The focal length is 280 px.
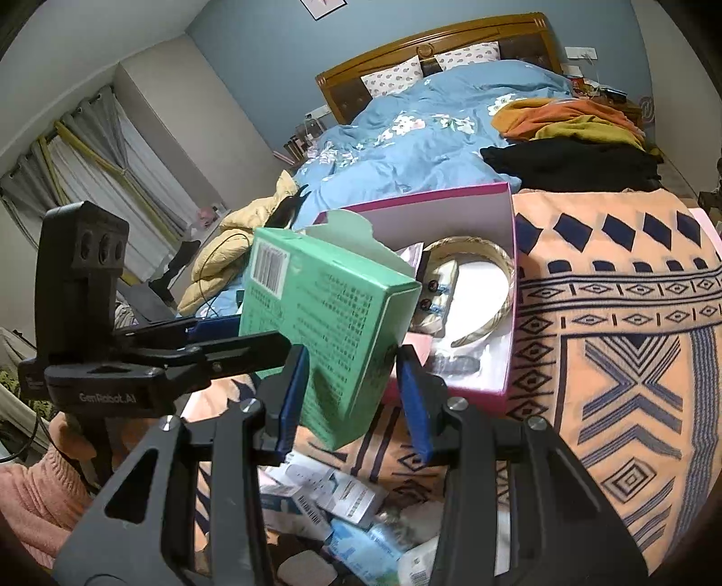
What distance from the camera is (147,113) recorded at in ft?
5.08

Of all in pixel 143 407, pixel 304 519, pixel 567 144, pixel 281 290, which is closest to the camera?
pixel 143 407

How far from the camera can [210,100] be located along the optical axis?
6.351ft

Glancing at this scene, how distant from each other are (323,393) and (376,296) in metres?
0.06

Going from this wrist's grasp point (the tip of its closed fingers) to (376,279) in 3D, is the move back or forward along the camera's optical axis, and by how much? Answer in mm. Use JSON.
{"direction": "back", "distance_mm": 26}

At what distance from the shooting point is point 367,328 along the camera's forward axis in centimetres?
10.3

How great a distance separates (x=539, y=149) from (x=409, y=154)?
425mm

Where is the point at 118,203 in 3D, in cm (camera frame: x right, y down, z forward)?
(-198.4, -67.2, 167.9)

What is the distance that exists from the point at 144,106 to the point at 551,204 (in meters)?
2.72

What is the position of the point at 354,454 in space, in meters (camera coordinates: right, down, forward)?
(0.004, 0.192, 0.268)

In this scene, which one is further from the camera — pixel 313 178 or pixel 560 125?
pixel 313 178

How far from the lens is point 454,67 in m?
1.15

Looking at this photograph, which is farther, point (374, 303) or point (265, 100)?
point (265, 100)

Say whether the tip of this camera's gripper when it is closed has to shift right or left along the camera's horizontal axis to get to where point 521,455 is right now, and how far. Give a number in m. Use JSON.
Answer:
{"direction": "right", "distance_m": 0.047}

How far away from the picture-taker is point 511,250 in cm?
32.2

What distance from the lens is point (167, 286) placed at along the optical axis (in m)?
1.85

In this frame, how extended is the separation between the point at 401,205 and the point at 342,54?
6.718 ft

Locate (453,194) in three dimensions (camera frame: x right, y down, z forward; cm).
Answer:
(12.6, -10.8, 31.3)

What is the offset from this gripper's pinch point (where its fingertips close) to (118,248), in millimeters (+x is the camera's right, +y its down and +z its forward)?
(-162, -60, 12)

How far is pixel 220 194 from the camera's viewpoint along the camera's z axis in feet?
7.12

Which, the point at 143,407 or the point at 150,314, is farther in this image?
the point at 150,314

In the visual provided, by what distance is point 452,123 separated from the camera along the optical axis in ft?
2.98

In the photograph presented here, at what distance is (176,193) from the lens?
85.08 inches

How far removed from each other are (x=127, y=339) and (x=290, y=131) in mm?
2696

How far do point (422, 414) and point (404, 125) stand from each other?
1231mm

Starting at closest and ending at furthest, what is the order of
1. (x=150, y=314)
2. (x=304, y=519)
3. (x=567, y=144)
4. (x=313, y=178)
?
1. (x=304, y=519)
2. (x=567, y=144)
3. (x=313, y=178)
4. (x=150, y=314)

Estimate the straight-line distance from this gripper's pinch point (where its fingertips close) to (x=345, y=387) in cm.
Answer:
1.9
